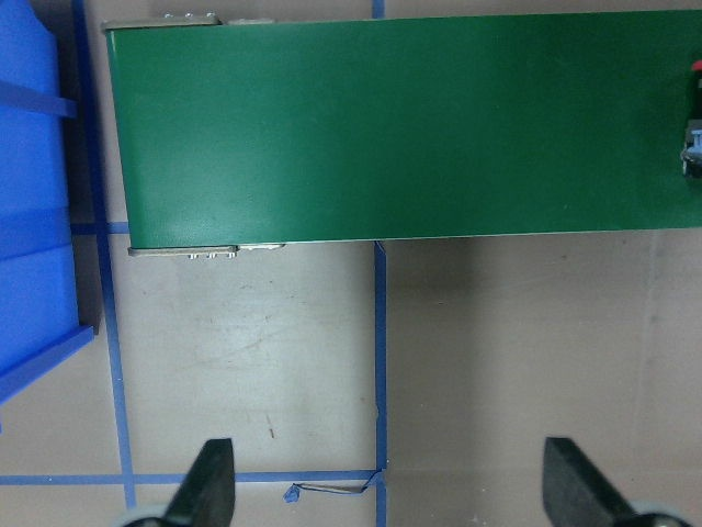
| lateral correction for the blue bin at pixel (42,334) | Left |
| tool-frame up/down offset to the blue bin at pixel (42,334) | Down: 0.021 metres |
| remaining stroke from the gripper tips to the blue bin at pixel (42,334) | 0.227 metres |
